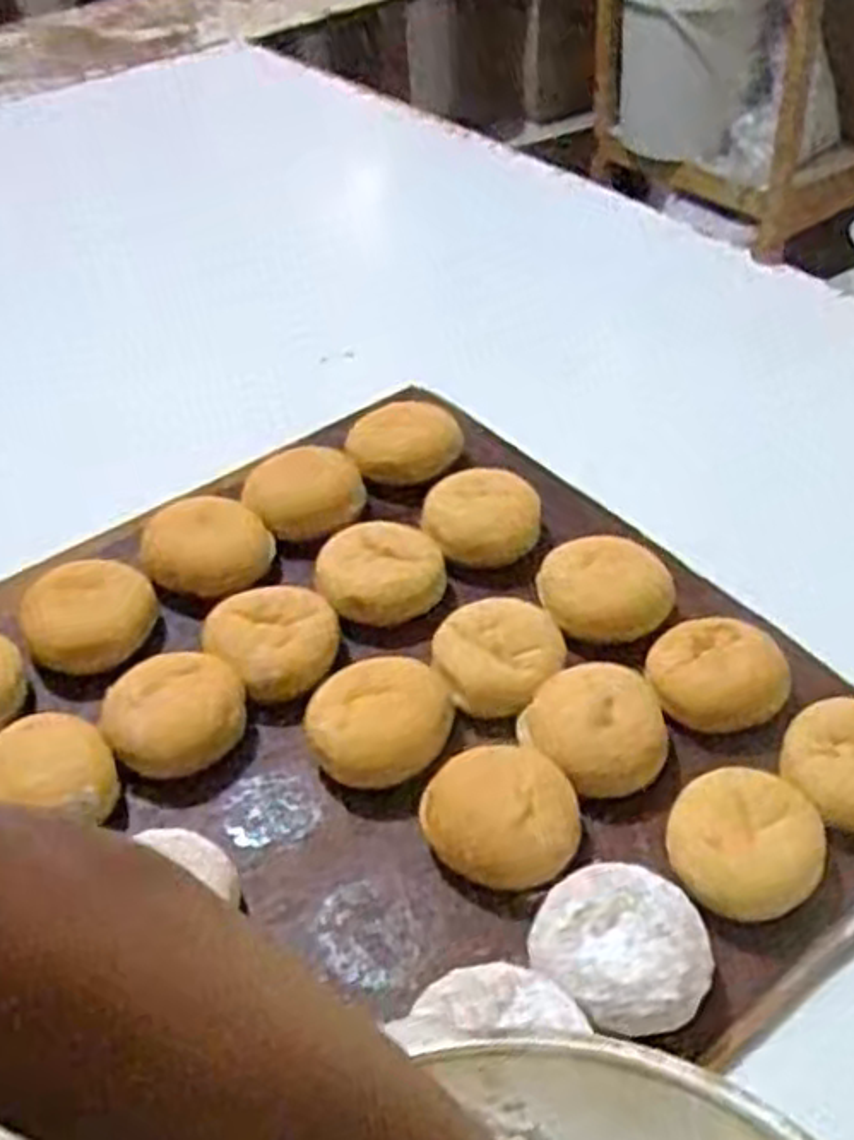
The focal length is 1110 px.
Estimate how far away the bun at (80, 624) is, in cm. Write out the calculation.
Opposite edges: (18, 617), (158, 617)
Physical span ≈ 9.6 cm
Span in pixels = 158 − 18 = 140 px
Distance from the camera = focal length × physical span / span in pixels = 1110 × 9.6 / 140 = 76.1 cm
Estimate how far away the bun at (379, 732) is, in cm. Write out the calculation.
Opposite edges: (303, 722), (454, 722)
Physical span ≈ 9.3 cm
Span in pixels = 454 − 303 = 151 px
Distance from the camera = focal length × physical span / span in pixels = 1110 × 9.3 / 151 = 68.4 cm
